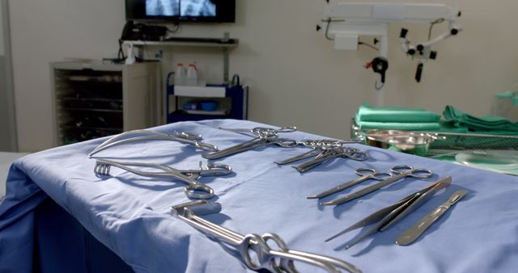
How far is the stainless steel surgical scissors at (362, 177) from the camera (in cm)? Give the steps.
Edges: (306, 197), (389, 172)
Physical span across the view ≈ 15.3 cm
Span in pixels = √((389 − 306)² + (197 − 172)²) = 87 px
Focal length ≈ 430 px
Depth = focal length × physical span ÷ span in pixels = 430 × 15.3 ÷ 87 = 75.6 cm
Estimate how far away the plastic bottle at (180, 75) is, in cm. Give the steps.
Edges: (180, 62), (179, 85)
Physical span across the view ≈ 15.0 cm
Span in pixels = √((180 − 179)² + (85 − 62)²) = 23 px
Depth = focal length × physical span ÷ span in pixels = 430 × 15.0 ÷ 23 = 280.4 cm
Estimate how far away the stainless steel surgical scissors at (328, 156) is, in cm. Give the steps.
Edges: (292, 167), (365, 152)
Physical span across the view ≈ 15.5 cm
Span in pixels = √((365 − 292)² + (167 − 152)²) = 75 px
Depth = focal length × physical span ÷ span in pixels = 430 × 15.5 ÷ 75 = 88.9 cm
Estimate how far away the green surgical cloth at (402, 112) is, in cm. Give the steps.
Edges: (356, 111), (440, 118)
Physical span across the view ≈ 27.1 cm
Span in pixels = √((440 − 356)² + (118 − 111)²) = 84 px
Depth = focal length × physical span ÷ span in pixels = 430 × 27.1 ÷ 84 = 138.7 cm
